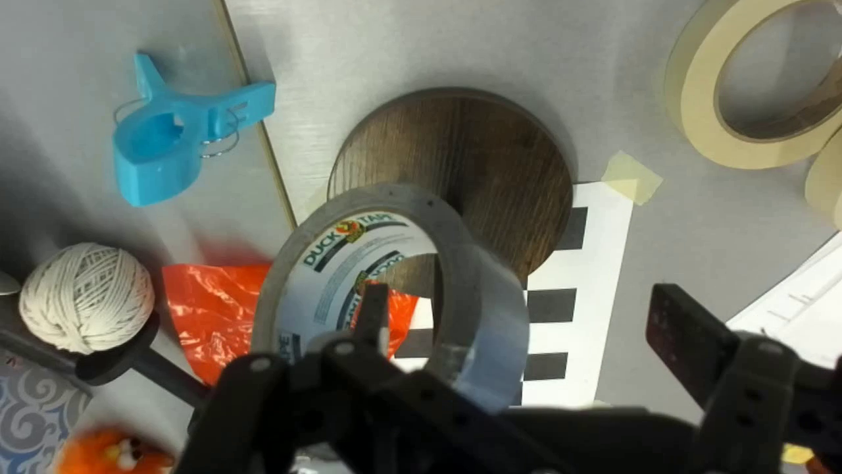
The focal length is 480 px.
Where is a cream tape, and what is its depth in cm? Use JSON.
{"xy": [633, 180], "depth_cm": 33.5}
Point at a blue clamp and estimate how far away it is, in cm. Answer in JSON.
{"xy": [165, 132], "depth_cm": 24.0}
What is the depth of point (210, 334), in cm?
39.7
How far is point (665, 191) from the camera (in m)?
0.341
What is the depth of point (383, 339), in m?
0.139
